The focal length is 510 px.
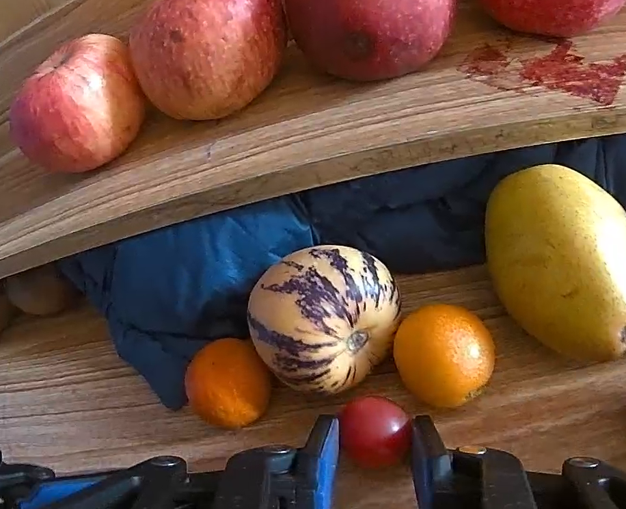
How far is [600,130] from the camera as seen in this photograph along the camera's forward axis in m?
0.154

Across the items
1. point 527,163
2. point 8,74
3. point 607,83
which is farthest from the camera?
point 8,74

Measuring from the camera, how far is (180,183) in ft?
0.622

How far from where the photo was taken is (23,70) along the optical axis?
9.70 inches

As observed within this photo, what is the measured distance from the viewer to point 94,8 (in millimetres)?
225

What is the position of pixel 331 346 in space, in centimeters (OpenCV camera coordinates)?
(0.5, 2.8, 15.7)

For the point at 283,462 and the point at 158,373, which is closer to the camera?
the point at 283,462

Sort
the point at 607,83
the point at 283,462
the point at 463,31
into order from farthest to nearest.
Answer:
the point at 463,31
the point at 607,83
the point at 283,462

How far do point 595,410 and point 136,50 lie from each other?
0.217 metres

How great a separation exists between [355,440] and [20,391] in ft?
0.666

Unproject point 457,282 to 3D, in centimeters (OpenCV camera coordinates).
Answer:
(5.8, 1.1, 20.0)

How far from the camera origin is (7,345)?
269mm

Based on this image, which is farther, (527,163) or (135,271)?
(135,271)

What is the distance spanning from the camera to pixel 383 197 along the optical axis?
189 mm

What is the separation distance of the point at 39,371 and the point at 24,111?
13.7cm

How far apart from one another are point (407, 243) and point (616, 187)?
9.0cm

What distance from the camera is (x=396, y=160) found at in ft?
0.560

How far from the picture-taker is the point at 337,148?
6.79 inches

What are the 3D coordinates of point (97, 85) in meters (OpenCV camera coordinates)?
(-0.089, -0.070, 0.189)

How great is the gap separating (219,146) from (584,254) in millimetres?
138

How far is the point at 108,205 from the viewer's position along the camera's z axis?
199mm

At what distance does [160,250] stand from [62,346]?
0.105m

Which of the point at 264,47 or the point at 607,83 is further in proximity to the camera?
the point at 264,47
